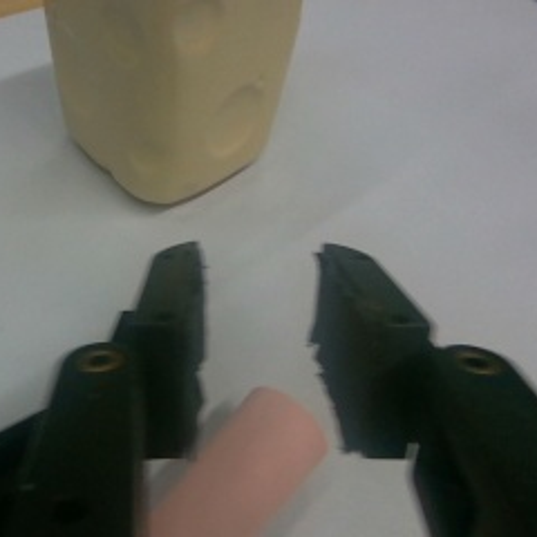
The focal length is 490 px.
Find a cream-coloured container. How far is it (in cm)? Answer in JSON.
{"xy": [171, 66], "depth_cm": 16.1}
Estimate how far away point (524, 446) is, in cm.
5.5
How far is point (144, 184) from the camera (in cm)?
21.0
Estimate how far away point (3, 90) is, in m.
0.262
